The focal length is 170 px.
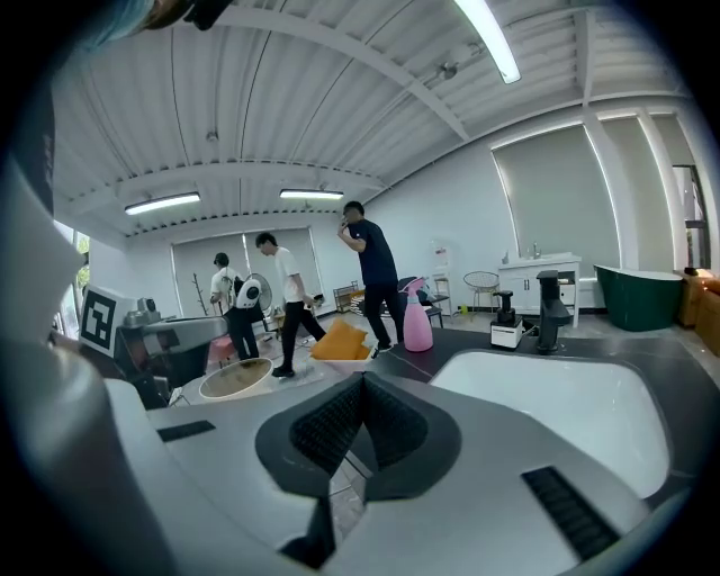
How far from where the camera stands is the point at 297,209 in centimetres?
401.0

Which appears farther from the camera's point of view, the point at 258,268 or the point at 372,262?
the point at 258,268

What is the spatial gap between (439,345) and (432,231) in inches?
115.13

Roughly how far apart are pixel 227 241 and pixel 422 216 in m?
4.324

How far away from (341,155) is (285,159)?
874 millimetres

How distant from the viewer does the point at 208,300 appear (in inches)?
117.81

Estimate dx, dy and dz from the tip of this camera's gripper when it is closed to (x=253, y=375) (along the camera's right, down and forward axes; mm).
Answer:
(-927, 701, 1111)

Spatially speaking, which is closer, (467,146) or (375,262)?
(375,262)

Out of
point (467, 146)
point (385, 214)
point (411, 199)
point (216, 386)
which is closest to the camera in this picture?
point (216, 386)

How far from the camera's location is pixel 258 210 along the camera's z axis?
3.482 metres

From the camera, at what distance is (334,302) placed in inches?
192.13

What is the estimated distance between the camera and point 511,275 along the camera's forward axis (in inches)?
65.28

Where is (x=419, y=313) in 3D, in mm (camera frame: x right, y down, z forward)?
(159, 72, 459)

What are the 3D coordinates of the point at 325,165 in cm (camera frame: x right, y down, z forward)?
(-62.7, -208.4, 250.5)

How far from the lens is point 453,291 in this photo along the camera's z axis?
2812 mm

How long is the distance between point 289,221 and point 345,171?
2063mm

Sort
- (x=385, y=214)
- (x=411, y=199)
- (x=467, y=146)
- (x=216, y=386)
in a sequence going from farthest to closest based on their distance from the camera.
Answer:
(x=385, y=214) > (x=411, y=199) > (x=467, y=146) > (x=216, y=386)

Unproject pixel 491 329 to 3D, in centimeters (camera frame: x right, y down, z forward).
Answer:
(33.5, 10.8, 37.3)

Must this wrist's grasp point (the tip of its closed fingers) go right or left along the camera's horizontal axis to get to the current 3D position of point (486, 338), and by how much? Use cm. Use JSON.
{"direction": "right", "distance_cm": 37.5}

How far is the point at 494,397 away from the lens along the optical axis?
10.80 inches

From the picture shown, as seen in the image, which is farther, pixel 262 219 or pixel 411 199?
pixel 262 219

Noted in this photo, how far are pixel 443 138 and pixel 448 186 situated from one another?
81.3cm

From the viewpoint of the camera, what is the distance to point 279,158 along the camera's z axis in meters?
1.997

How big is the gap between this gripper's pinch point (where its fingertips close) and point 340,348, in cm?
158.5

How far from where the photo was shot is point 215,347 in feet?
6.383

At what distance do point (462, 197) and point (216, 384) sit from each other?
388.3cm

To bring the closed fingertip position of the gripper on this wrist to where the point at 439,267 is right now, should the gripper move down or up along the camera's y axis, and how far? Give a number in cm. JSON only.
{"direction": "up", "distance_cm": 41.0}
